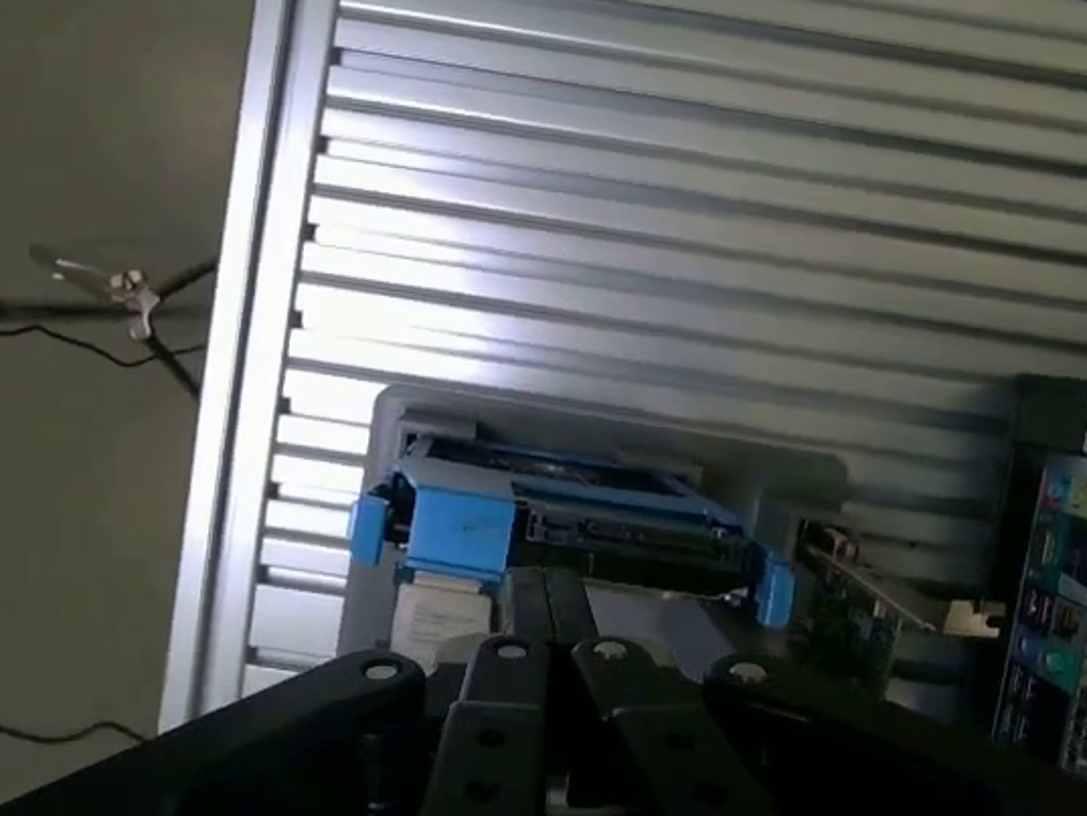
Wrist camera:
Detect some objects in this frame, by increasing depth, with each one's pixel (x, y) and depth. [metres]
1. blue and black bracket: [476, 511], 0.207 m
2. green circuit board: [843, 634], 0.314 m
3. black cable: [183, 280], 0.828 m
4. black cable: [160, 353], 0.931 m

